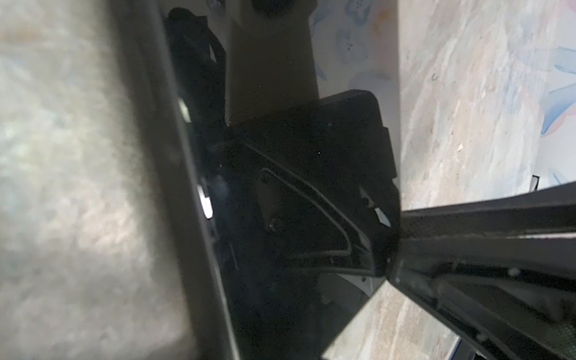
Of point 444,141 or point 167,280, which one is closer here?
point 167,280

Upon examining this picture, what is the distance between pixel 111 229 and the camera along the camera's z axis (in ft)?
0.23

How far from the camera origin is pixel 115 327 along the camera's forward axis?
76mm

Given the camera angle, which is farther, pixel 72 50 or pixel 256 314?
pixel 256 314

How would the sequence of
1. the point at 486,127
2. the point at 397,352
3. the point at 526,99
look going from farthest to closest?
1. the point at 526,99
2. the point at 486,127
3. the point at 397,352

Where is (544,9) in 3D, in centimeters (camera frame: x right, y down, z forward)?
(22.7, -14.4, 37.7)

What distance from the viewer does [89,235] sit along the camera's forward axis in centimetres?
6.7

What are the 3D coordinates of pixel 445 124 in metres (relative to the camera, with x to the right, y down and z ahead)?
(0.078, -0.027, 0.214)

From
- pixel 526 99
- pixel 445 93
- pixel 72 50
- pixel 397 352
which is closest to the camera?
pixel 72 50

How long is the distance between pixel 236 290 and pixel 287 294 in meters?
0.02

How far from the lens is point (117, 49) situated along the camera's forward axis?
0.06 metres

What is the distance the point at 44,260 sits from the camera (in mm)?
62

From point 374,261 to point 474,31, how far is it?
0.15 m

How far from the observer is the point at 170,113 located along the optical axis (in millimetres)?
69

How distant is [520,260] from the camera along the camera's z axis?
0.11 m

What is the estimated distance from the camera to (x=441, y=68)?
0.620ft

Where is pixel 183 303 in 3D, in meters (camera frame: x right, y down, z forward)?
(-0.023, 0.024, 0.089)

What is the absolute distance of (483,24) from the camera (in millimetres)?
228

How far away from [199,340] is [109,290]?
3.0cm

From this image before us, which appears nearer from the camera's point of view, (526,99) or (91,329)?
(91,329)

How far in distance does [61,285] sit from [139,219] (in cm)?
1.6

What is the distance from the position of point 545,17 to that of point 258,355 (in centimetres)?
42.3

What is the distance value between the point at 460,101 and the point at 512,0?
10.0cm
